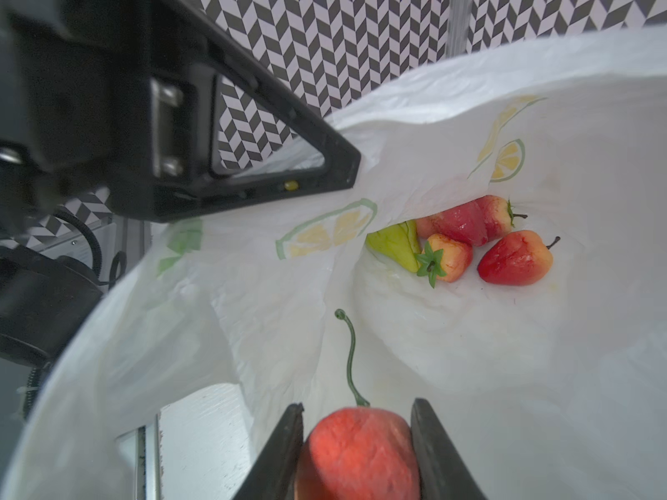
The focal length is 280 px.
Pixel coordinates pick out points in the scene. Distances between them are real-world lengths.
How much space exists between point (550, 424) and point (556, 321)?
0.322ft

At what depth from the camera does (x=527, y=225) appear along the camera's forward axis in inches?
14.53

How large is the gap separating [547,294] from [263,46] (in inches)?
22.16

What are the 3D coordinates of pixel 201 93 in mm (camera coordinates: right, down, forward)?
(-43, -48, 92)

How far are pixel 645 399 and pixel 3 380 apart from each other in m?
0.675

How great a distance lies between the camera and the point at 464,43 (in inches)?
23.43

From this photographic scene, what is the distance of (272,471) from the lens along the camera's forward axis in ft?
0.207

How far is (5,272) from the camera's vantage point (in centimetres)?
25.5

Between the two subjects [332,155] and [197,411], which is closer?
[332,155]

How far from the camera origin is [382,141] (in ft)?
0.376

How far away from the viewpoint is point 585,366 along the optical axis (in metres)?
0.265

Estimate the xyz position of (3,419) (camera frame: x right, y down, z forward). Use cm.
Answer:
(-36.6, 17.6, 30.3)

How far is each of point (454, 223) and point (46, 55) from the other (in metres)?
0.340

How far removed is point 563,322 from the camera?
0.956 feet

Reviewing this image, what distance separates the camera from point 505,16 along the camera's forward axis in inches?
20.16

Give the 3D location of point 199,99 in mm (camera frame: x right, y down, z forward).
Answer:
(-44, -46, 92)

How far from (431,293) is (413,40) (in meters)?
0.583

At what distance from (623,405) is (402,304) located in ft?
0.653

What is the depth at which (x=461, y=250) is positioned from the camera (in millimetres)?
328

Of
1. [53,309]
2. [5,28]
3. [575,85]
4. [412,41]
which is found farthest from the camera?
[412,41]

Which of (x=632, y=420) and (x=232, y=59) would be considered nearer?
(x=232, y=59)

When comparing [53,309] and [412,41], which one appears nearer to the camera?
[53,309]

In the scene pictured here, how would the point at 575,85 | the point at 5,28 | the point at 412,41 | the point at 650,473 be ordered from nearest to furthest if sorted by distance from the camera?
1. the point at 5,28
2. the point at 575,85
3. the point at 650,473
4. the point at 412,41
